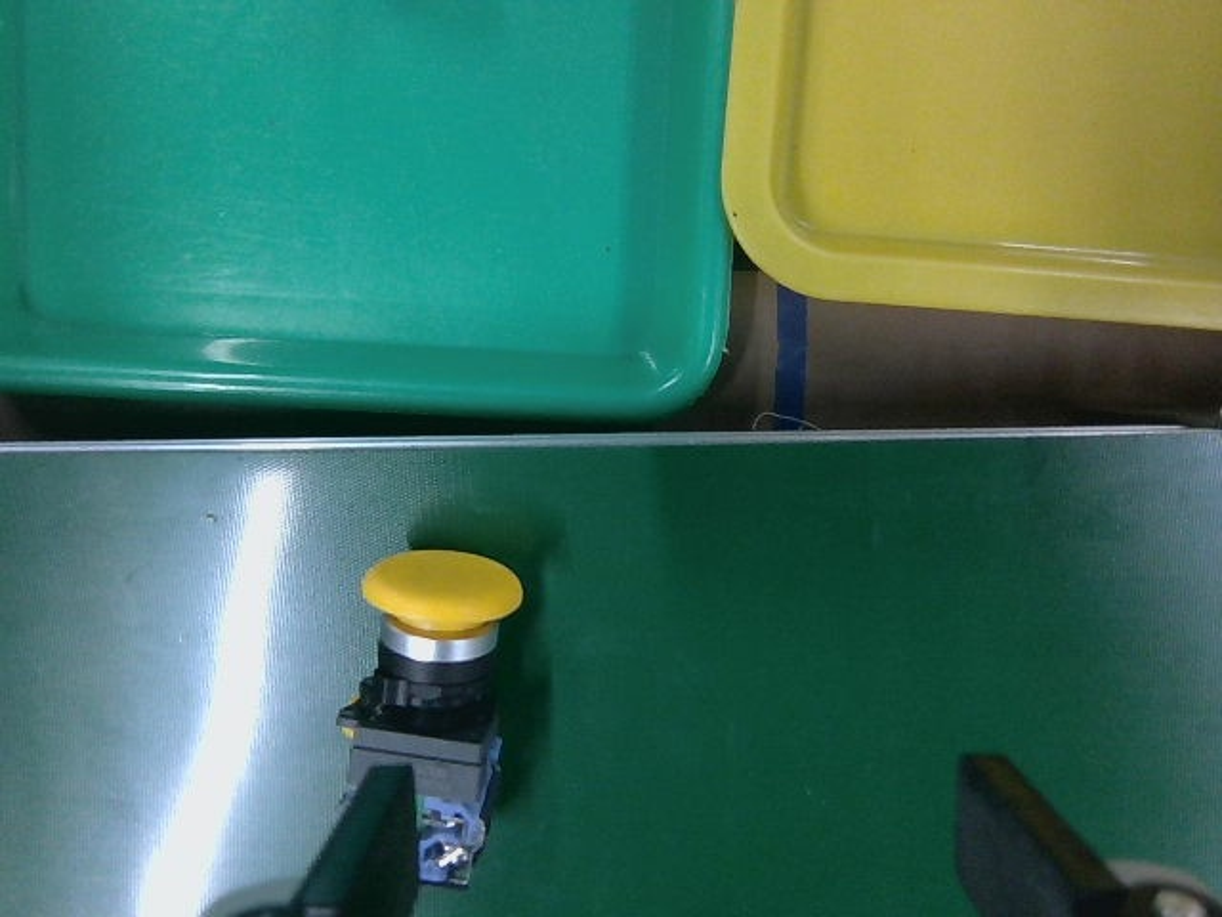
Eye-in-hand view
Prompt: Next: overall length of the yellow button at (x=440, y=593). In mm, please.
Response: 38

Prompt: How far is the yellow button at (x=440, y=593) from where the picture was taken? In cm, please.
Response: 21.2

